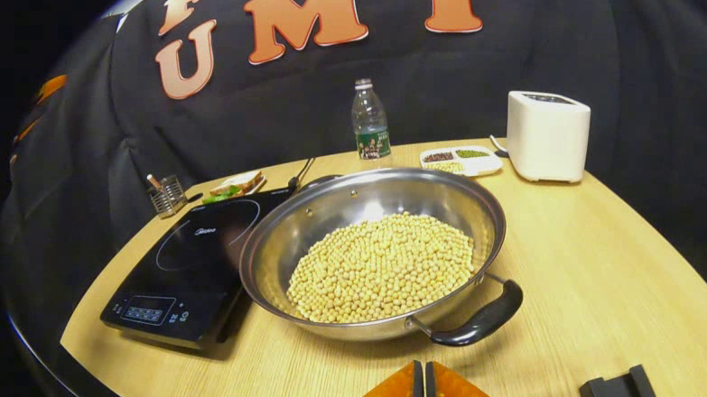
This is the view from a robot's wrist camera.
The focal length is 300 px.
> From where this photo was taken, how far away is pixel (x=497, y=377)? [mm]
141 mm
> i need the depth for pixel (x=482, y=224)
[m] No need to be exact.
0.25 m
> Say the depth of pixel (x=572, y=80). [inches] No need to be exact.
22 in
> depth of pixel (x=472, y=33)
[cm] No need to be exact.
59 cm
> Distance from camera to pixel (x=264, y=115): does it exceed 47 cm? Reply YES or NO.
YES
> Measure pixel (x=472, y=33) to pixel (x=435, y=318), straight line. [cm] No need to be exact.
75 cm
